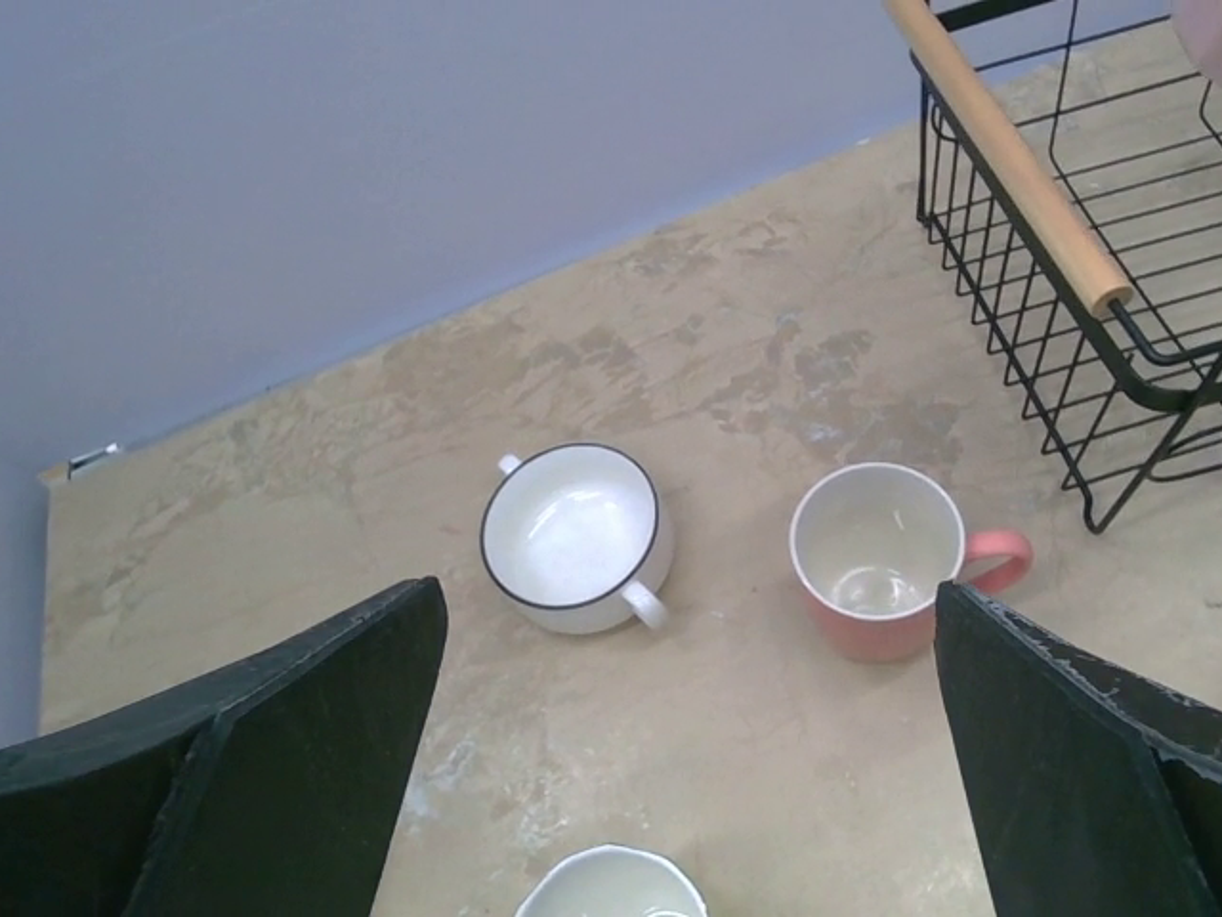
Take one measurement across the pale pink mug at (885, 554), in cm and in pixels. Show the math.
Real size ≈ 8.6 cm
Opposite edges: (810, 608), (954, 505)
Apparent size = √((954 - 810)² + (608 - 505)²) = 177 px
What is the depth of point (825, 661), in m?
0.468
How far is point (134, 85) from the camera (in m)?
0.466
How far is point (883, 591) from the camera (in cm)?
48.2
